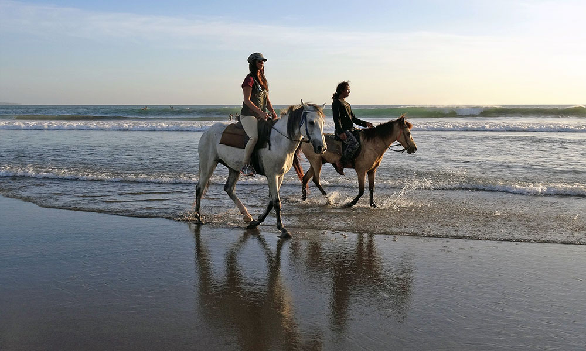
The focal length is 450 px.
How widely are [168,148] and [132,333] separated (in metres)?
15.7

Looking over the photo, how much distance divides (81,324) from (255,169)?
3602mm

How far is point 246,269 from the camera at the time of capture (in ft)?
16.4

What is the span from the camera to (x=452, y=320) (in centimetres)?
367

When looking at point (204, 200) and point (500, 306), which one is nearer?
point (500, 306)

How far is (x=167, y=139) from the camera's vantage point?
75.8 feet

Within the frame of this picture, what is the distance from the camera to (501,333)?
3467 millimetres

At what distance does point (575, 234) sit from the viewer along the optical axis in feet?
20.7

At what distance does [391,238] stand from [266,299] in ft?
8.88

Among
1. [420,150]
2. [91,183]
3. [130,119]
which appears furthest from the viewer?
[130,119]

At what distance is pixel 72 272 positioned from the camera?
472 centimetres

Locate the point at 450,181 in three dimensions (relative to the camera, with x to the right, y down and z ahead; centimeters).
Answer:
(372, 13, 1073)

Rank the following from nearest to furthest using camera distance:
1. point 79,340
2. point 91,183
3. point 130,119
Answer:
1. point 79,340
2. point 91,183
3. point 130,119

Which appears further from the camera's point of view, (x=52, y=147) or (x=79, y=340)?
(x=52, y=147)

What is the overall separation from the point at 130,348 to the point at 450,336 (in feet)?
7.67

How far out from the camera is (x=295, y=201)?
8977 mm

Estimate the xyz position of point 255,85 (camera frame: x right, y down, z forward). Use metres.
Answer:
(-0.55, -1.32, 6.67)

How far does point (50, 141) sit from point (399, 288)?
2084cm

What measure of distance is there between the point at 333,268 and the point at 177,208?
3954 millimetres

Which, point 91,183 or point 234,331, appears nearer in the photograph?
point 234,331

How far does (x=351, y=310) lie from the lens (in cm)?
389

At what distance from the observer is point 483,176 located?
11.1 meters

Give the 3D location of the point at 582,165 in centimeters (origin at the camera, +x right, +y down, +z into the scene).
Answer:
(813, -29, 1272)
